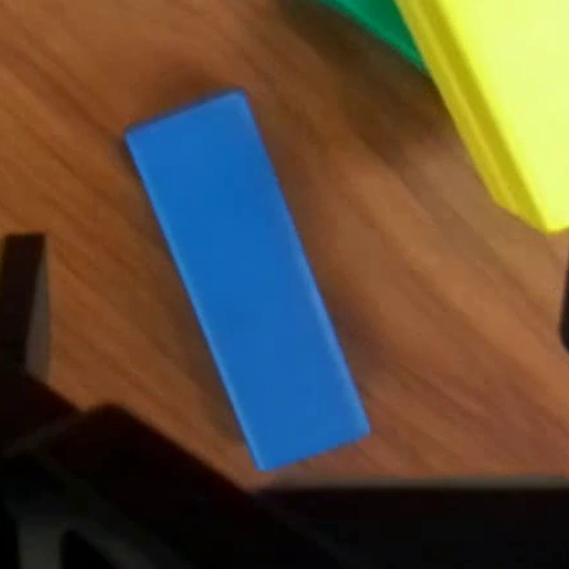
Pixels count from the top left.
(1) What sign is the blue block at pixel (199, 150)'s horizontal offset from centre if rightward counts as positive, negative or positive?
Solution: negative
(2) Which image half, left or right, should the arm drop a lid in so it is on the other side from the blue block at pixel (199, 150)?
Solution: right
